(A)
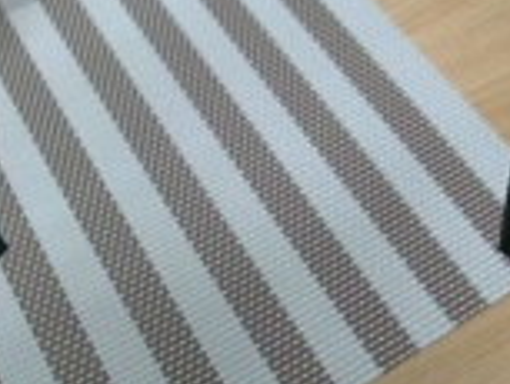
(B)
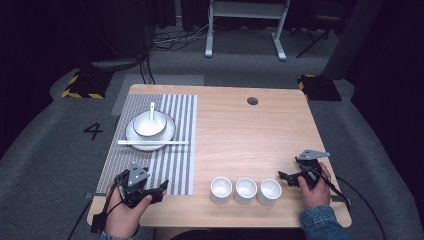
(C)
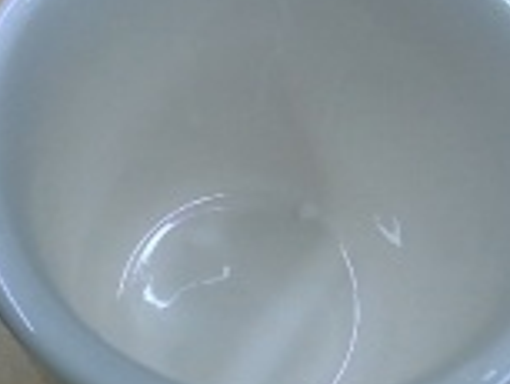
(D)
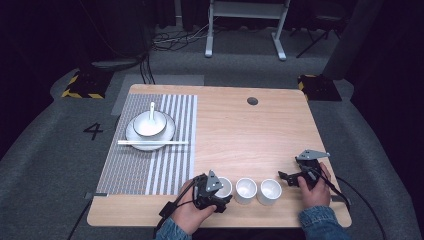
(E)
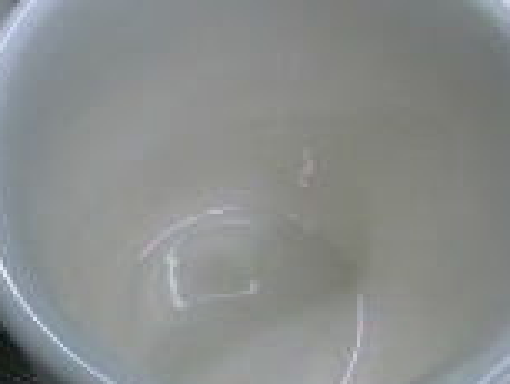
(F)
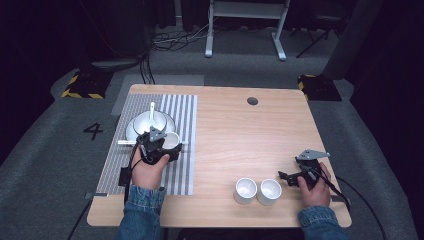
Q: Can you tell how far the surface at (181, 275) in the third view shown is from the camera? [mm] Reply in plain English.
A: I'd say 115 millimetres.
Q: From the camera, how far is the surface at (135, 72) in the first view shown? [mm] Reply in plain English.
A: Around 216 millimetres.
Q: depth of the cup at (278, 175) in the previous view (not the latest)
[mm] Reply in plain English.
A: Estimated at 122 millimetres.
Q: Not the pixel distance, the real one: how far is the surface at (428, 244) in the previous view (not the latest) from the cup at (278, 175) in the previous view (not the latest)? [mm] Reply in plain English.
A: It comes to 29 millimetres.
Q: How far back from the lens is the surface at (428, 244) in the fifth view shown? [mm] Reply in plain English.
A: It's 105 millimetres away.
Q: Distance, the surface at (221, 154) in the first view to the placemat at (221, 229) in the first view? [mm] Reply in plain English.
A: About 23 millimetres apart.
